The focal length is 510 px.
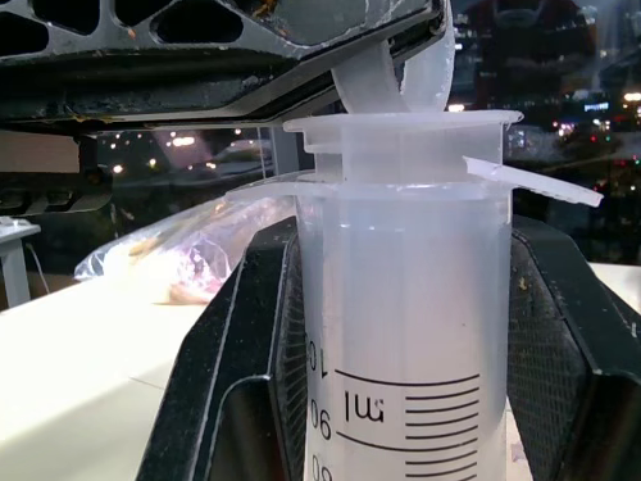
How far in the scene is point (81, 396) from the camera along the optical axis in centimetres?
40.8

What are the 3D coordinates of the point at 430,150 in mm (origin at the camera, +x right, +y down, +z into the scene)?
(16, -13, 72)

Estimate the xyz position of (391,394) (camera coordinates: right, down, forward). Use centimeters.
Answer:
(1.1, 2.3, 7.6)

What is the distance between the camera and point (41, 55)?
6.8 centimetres

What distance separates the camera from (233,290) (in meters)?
0.074

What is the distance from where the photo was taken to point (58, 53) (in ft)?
0.220

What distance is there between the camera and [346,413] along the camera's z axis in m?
0.080

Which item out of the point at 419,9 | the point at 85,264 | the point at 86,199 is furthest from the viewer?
the point at 85,264

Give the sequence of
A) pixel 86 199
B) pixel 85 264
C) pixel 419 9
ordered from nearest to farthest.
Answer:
pixel 419 9 → pixel 86 199 → pixel 85 264

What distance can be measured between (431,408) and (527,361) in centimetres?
1.6

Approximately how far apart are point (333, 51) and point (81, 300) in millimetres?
625

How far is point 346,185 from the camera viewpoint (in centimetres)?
7.4

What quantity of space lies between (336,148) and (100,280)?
1.979 feet

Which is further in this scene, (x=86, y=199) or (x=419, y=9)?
(x=86, y=199)

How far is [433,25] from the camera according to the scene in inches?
2.73

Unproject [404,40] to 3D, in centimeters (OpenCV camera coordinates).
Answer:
(1.2, -2.9, 7.1)

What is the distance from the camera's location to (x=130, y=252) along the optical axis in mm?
608

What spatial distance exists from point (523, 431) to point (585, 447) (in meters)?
0.013

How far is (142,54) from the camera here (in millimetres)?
66

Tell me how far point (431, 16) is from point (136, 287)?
0.582m

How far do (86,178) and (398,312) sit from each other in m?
0.069

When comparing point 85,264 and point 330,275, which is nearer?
point 330,275

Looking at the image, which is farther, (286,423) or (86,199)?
(86,199)
